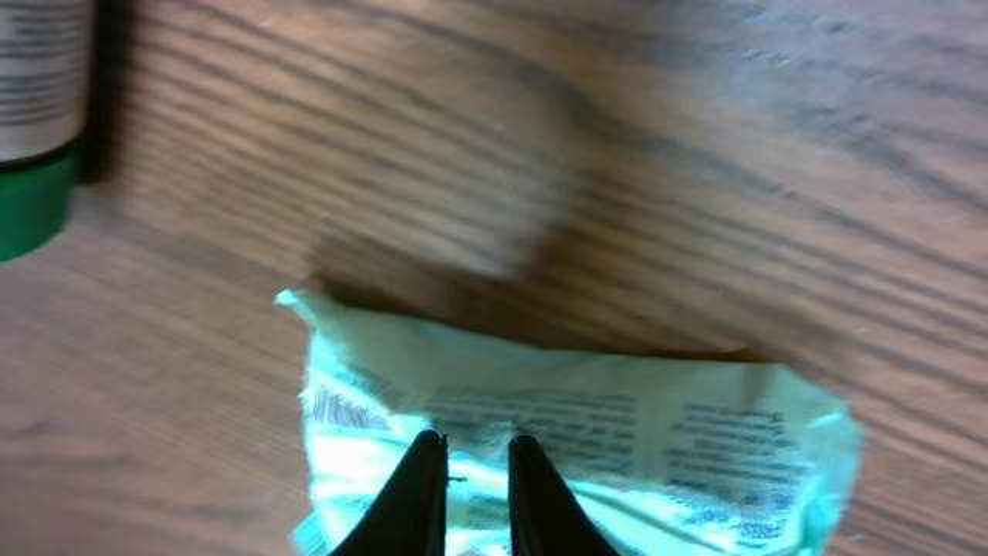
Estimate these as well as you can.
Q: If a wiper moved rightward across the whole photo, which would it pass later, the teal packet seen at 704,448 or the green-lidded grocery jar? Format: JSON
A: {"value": "the teal packet"}
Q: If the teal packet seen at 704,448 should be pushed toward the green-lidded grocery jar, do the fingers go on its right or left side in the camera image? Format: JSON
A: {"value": "right"}
